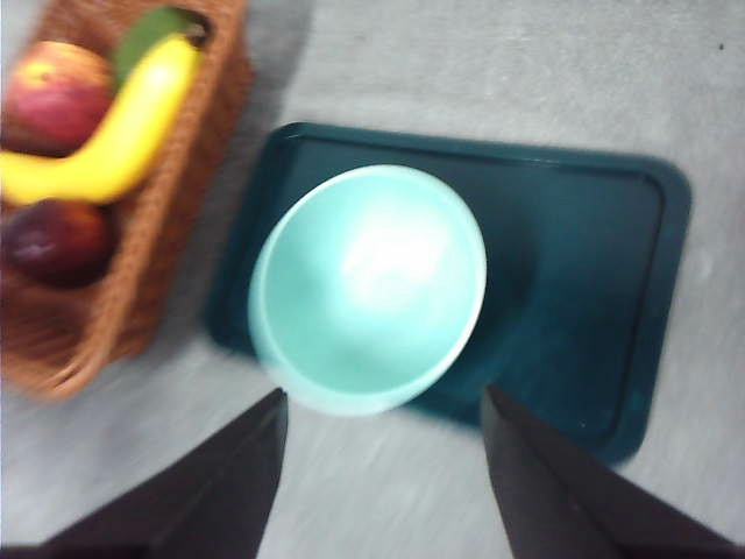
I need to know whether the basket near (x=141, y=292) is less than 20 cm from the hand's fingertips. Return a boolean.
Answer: false
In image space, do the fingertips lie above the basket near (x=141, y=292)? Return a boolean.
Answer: false
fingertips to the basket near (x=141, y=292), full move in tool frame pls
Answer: left: 15.1 cm, down: 5.6 cm and forward: 20.1 cm
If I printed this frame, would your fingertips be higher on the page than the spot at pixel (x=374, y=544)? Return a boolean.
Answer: true
